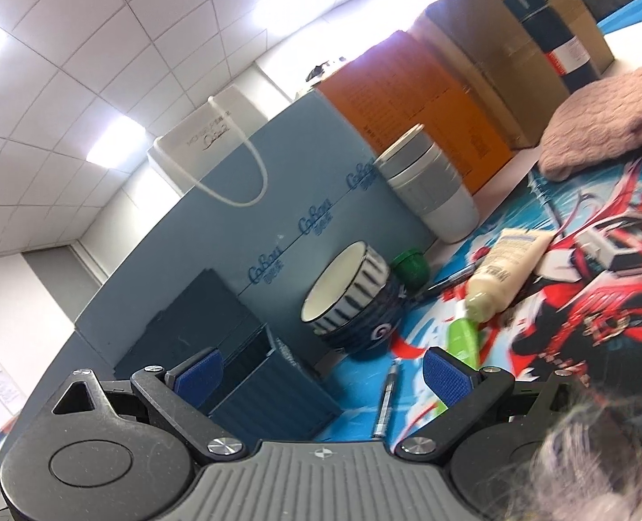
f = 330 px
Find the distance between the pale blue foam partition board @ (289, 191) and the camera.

It's about 40.4 cm away.

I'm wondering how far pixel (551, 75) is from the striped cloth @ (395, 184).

The camera can't see the striped cloth from here.

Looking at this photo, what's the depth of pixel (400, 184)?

It's roughly 38.3 cm from the lens.

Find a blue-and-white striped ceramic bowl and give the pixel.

(354, 310)

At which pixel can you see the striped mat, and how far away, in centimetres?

I'd need a view that shows the striped mat, and this one doesn't.

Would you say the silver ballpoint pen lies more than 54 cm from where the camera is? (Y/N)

N

